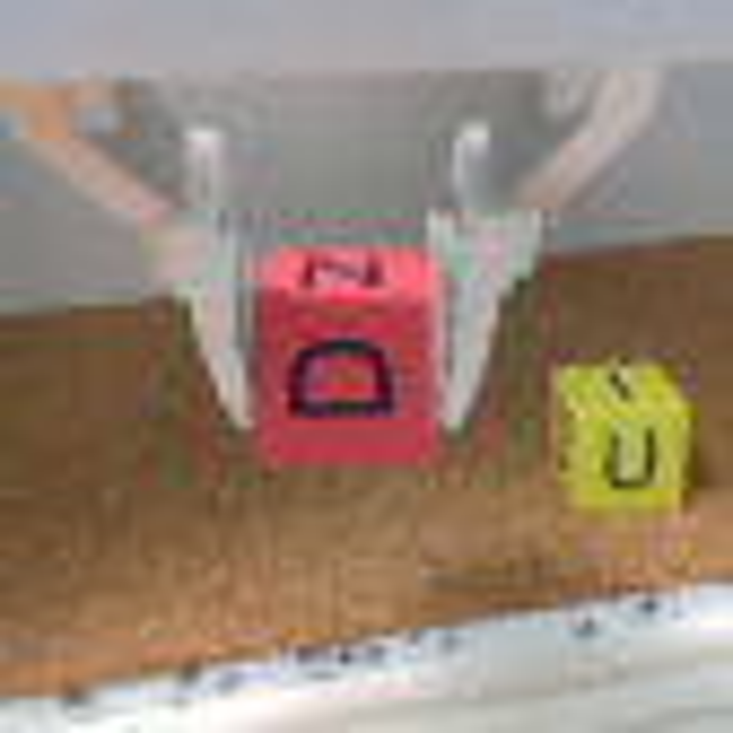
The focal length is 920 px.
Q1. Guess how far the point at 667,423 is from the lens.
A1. roughly 27.0 cm

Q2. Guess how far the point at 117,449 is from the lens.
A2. roughly 34.1 cm

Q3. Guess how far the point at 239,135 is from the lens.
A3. roughly 48.6 cm

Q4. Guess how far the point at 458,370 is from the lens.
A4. roughly 17.3 cm

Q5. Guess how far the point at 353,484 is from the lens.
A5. roughly 30.8 cm

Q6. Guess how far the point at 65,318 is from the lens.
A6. roughly 47.8 cm

